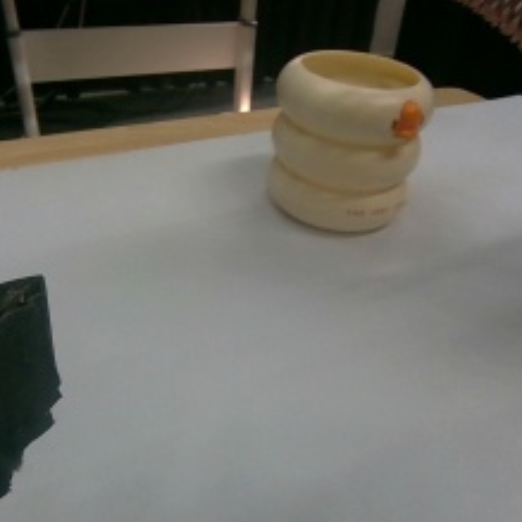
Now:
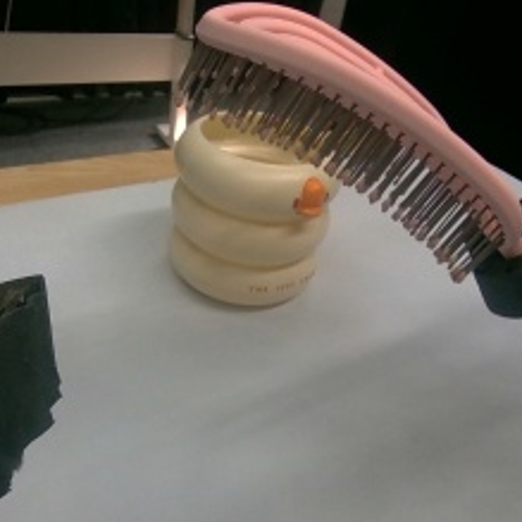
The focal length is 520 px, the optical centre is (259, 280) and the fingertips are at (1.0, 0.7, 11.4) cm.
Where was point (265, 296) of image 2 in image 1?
[362, 221]
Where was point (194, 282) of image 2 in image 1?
[293, 211]
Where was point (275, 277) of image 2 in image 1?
[371, 201]
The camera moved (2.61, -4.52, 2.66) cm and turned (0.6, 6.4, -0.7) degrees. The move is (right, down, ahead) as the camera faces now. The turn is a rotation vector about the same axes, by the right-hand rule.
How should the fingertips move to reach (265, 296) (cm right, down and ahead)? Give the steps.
In image 1: (362, 221)
Lens distortion: small
Corrected for the turn = (362, 221) rotated by (-0.6, -6.4, 0.7) degrees = (303, 228)
Parallax in y = 228 - 296 = -68 px
Pixels from centre = 228 - 280 = -52 px
Depth = (focal length · move down - pixels from centre · move ahead) / parallax = (520 · (-4.52) - (-52) · 2.66) / (-68) = (-2350.4 - (-138.32)) / (-68) = -2212.08 / (-68) = 32.5 cm
Right of the camera = (x - centre x) · depth / focal length = (265 - 259) · 32.5 / 520 = 0.4 cm
Down from the camera = (y - centre y) · depth / focal length = (296 - 280) · 32.5 / 520 = 1.0 cm
Offset = (right, down, depth) - fingertips = (0.4, 1.0, 32.5) - (1.0, 0.7, 11.4) = (-0.6, 0.3, 21.1) cm
Between the fingers? no
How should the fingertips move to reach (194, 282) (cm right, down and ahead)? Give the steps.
In image 1: (293, 211)
Lens distortion: small
Corrected for the turn = (293, 211) rotated by (-0.6, -6.4, 0.7) degrees = (236, 217)
Parallax in y = 217 - 282 = -65 px
Pixels from centre = 217 - 280 = -63 px
Depth = (focal length · move down - pixels from centre · move ahead) / parallax = (520 · (-4.52) - (-63) · 2.66) / (-65) = (-2350.4 - (-167.58)) / (-65) = -2182.82 / (-65) = 33.6 cm
Right of the camera = (x - centre x) · depth / focal length = (194 - 259) · 33.6 / 520 = -4.2 cm
Down from the camera = (y - centre y) · depth / focal length = (282 - 280) · 33.6 / 520 = 0.1 cm
Offset = (right, down, depth) - fingertips = (-4.2, 0.1, 33.6) - (1.0, 0.7, 11.4) = (-5.2, -0.6, 22.2) cm
Between the fingers? no
